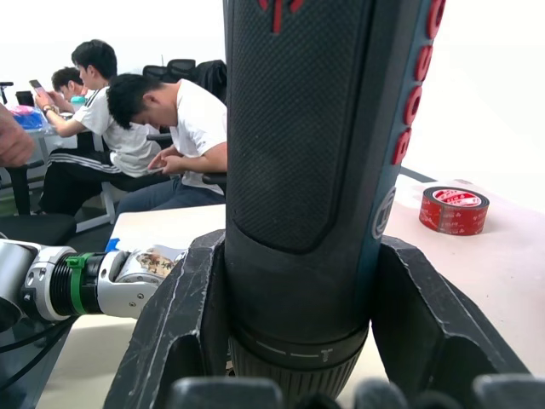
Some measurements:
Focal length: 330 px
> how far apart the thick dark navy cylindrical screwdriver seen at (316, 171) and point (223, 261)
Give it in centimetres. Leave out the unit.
3.4
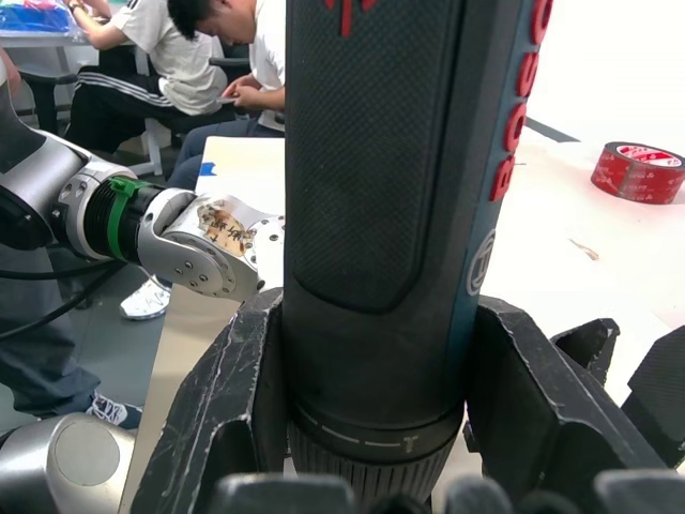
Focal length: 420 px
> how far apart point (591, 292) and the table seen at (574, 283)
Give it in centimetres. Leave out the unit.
1.6
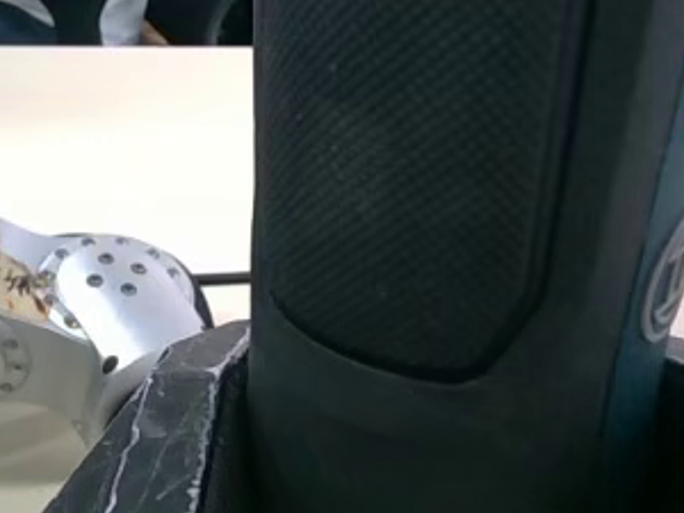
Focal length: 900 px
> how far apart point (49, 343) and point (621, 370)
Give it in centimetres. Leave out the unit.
25.7
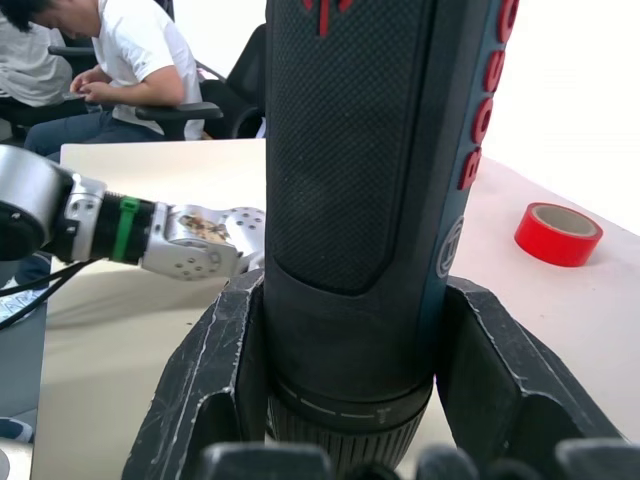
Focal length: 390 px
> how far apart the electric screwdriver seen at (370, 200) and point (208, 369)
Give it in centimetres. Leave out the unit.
3.6
